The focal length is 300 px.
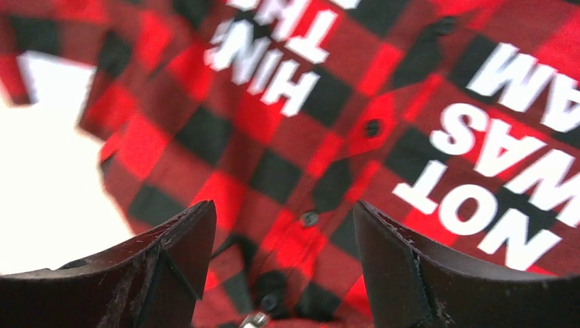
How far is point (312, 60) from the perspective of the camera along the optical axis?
0.23 m

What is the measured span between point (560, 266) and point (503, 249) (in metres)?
0.04

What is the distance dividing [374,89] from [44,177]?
1.124ft

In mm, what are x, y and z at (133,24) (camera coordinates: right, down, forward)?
(-130, -117, 242)

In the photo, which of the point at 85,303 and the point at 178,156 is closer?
the point at 85,303

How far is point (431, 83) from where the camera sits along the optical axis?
0.21 meters

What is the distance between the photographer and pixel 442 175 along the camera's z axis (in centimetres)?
21.8

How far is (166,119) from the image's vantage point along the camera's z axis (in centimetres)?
22.0

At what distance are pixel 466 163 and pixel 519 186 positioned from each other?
3.8 cm

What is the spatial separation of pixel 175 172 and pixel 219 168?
3.3 centimetres

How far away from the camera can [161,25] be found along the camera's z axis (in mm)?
229

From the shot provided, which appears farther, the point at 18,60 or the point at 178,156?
the point at 18,60

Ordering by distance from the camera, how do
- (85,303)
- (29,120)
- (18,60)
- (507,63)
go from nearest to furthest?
(85,303), (507,63), (18,60), (29,120)

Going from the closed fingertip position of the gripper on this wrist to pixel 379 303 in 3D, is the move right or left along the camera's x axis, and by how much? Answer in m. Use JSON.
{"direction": "right", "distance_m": 0.036}

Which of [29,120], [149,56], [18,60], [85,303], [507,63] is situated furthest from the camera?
[29,120]

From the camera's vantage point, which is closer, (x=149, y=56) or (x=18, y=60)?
(x=149, y=56)

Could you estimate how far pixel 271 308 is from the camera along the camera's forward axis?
246mm

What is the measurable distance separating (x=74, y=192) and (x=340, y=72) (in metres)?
0.29

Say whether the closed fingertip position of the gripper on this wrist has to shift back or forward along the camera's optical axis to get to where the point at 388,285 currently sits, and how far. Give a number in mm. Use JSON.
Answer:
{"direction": "back", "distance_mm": 50}

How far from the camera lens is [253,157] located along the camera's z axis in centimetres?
24.5

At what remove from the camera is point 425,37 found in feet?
0.67

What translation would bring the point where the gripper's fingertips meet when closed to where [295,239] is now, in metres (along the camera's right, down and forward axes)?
(0.009, 0.041, 0.097)

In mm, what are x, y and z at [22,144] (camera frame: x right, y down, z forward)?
(-285, -23, 311)

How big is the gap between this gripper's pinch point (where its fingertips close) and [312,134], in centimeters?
9.9

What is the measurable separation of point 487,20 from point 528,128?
7.9 cm

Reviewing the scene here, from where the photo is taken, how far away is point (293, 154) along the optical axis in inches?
9.47

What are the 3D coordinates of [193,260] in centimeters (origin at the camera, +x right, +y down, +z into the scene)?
(-3.7, 3.6, 11.3)
